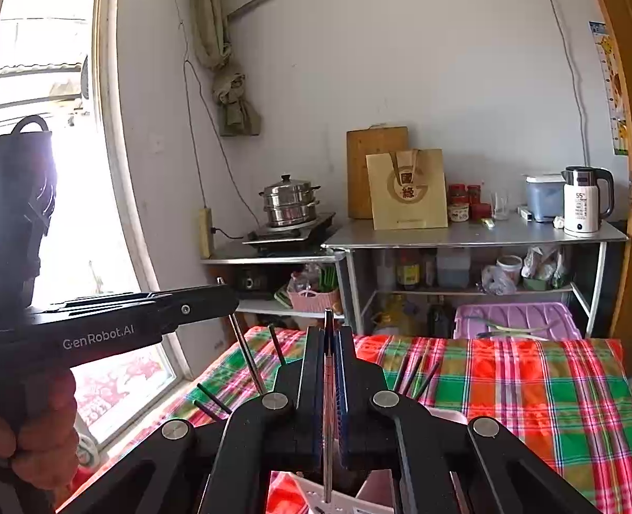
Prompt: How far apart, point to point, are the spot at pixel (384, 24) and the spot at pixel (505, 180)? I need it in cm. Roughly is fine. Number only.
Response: 96

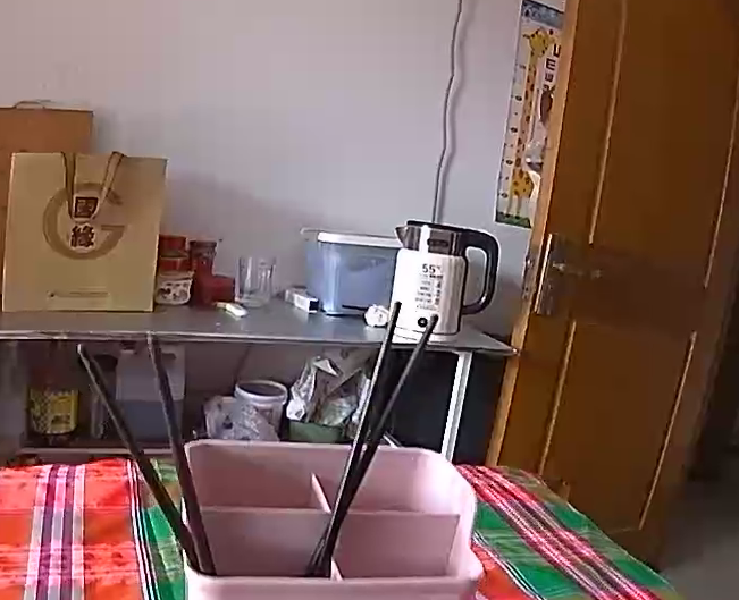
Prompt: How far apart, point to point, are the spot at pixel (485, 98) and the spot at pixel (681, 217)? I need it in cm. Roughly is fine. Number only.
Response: 61

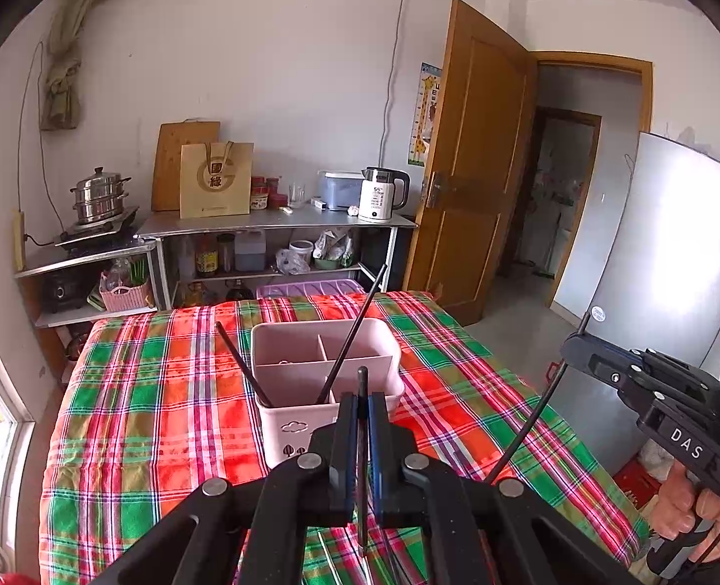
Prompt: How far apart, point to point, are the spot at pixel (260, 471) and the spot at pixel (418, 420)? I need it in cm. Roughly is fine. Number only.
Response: 22

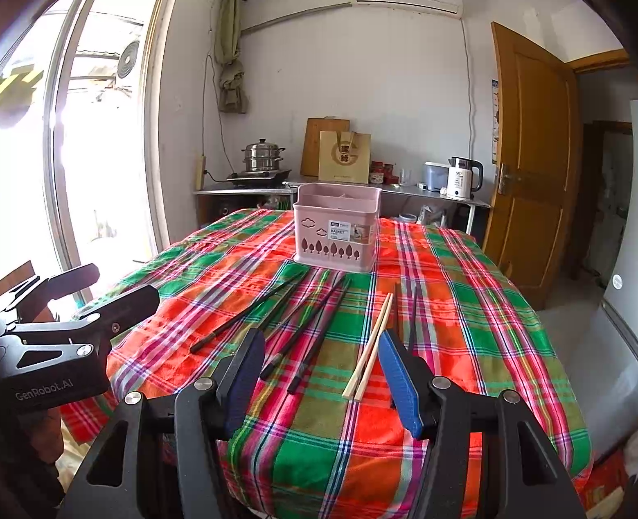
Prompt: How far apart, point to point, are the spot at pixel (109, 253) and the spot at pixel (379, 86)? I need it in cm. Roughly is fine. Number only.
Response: 307

